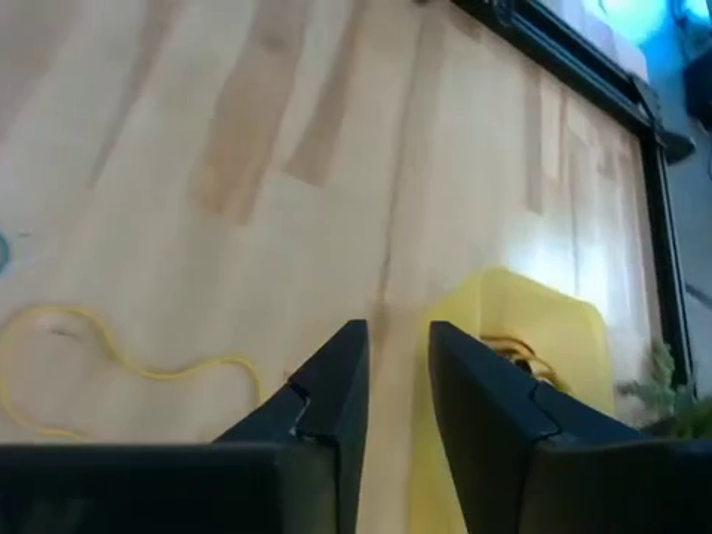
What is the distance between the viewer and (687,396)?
0.376 metres

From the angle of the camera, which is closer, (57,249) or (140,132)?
(57,249)

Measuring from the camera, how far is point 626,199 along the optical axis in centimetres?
55.4

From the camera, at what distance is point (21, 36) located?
0.878 ft

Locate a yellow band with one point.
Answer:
(114, 361)

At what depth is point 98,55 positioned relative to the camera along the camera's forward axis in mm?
287

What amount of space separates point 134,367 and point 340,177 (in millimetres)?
186

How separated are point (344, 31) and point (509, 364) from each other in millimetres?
382

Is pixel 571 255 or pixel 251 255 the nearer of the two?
pixel 251 255

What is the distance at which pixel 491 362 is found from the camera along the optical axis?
8.4cm

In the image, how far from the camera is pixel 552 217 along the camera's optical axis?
0.469 meters

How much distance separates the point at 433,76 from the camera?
0.442 meters

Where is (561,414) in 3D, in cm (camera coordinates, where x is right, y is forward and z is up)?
(2.8, 6.6, -2.0)

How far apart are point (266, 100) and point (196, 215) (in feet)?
0.345

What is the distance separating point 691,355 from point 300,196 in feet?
1.435

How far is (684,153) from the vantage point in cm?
61.7

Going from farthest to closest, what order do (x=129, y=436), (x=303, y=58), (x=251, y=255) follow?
(x=303, y=58), (x=251, y=255), (x=129, y=436)

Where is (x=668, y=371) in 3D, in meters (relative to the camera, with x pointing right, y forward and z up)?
(0.307, 0.467, -0.103)
